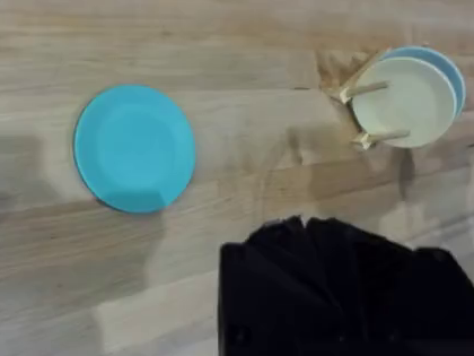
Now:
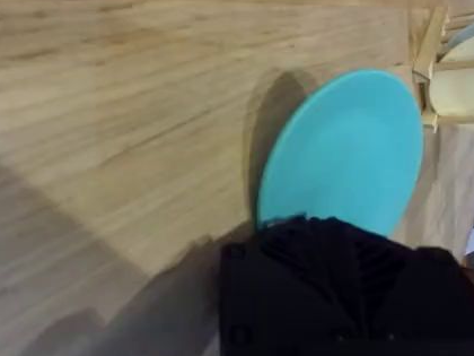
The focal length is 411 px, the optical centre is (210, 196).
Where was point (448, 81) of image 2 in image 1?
[367, 104]
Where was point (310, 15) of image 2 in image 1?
[154, 47]
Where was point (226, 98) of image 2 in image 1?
[64, 81]
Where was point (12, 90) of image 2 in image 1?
out of view
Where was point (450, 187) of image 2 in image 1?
[454, 220]
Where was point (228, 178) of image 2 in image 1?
[63, 119]
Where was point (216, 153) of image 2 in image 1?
[53, 105]
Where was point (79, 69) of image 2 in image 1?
out of view
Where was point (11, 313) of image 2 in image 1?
out of view
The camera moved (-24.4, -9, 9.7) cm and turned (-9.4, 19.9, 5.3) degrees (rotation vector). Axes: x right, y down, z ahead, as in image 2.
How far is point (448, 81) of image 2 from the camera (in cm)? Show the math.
Match in image 1: (367, 104)
Lens distortion: small
With the camera's turn undone = (367, 104) rotated by (9.4, -19.9, -5.3) degrees = (209, 30)
Parallax in x = 209 - 448 = -239 px
Pixels from centre = 209 - 210 = -1 px
Depth = (focal length * move right - pixels from centre * move ahead) / parallax = (411 * (-24.4) - (-1) * 9.7) / (-239) = (-10028.4 - (-9.7)) / (-239) = -10018.7 / (-239) = 41.9 cm
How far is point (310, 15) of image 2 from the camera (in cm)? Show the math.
Match in image 1: (154, 47)
Lens distortion: small
With the camera's turn undone = (154, 47) rotated by (9.4, -19.9, -5.3) degrees = (-39, -47)
Parallax in x = -39 - 310 = -349 px
Pixels from centre = -39 - 210 = -249 px
Depth = (focal length * move right - pixels from centre * move ahead) / parallax = (411 * (-24.4) - (-249) * 9.7) / (-349) = (-10028.4 - (-2415.3)) / (-349) = -7613.1 / (-349) = 21.8 cm
